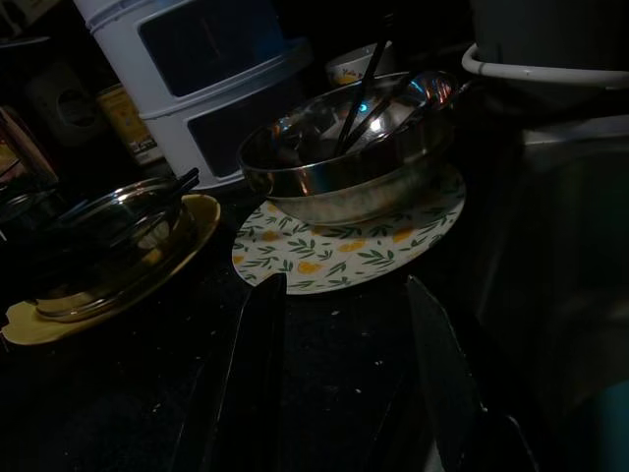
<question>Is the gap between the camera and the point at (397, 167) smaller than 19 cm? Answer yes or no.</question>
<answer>no</answer>
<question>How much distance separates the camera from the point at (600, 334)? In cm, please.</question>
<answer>around 35.4 cm</answer>
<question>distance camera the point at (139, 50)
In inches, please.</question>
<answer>around 16.1 in</answer>
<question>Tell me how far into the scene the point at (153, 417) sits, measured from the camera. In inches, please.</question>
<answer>around 8.6 in</answer>
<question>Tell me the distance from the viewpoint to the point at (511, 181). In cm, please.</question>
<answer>around 31.4 cm</answer>
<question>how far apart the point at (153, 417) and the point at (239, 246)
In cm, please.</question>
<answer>around 14.5 cm</answer>
